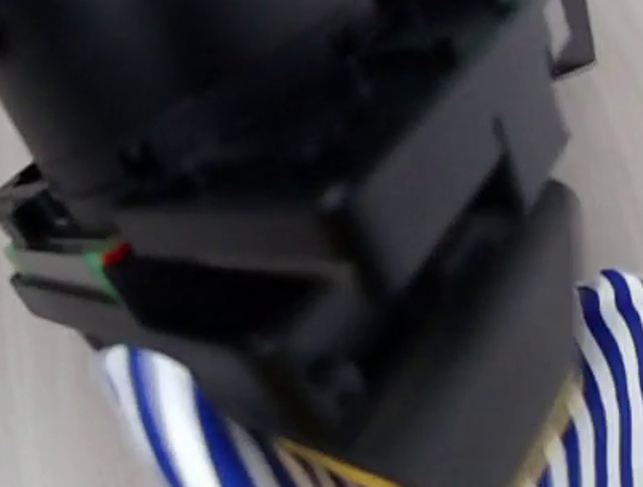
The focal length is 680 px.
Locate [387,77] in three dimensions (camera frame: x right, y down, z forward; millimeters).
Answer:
(7, -18, 72)

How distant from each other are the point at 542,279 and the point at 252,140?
0.169ft

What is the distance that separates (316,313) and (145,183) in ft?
0.079

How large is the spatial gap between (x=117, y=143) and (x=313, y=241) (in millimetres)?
33

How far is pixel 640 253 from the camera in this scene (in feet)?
0.737

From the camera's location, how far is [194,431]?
0.079 meters

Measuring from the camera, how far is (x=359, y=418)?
0.077 m

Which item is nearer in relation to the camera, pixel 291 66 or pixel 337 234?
pixel 337 234

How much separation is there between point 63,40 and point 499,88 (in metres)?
0.048

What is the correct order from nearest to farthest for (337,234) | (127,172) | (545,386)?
(337,234) → (127,172) → (545,386)

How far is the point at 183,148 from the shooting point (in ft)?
0.242

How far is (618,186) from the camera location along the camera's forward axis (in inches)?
9.19

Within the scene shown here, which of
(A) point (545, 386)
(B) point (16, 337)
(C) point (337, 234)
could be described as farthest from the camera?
(B) point (16, 337)

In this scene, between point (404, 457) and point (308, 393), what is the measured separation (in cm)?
1.6

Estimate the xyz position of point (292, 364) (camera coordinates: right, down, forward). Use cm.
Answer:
(-0.3, 1.3, 7.0)

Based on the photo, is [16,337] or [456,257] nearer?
[456,257]

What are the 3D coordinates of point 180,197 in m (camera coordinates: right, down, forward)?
(-0.014, -0.004, 0.064)

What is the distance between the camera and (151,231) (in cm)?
6.8

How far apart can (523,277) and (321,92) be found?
0.131 feet

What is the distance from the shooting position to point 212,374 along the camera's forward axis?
75 millimetres

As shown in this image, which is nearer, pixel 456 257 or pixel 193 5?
pixel 193 5

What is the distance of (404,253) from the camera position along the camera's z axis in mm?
57

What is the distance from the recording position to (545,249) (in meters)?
0.098
